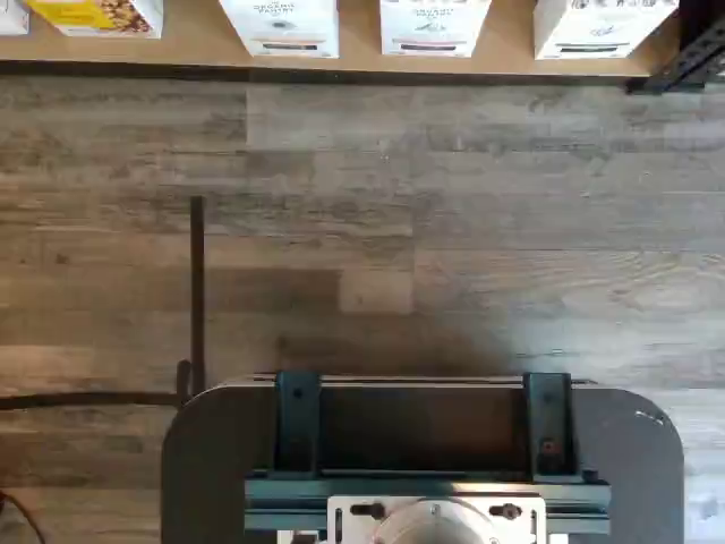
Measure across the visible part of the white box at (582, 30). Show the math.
Real span ≈ 14.7 cm
Edge pixels: (535, 30), (654, 30)
Span in pixels = 654 − 535 = 119 px
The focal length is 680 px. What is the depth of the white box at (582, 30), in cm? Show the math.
Distance from the camera = focal length × real span ÷ span in pixels = 680 × 14.7 ÷ 119 = 84.0 cm
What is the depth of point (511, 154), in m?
0.992
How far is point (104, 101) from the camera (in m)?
1.006
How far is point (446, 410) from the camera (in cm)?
68.7
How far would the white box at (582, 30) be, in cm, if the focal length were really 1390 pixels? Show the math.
Distance from the camera = focal length × real span ÷ span in pixels = 1390 × 14.7 ÷ 119 = 171.7 cm
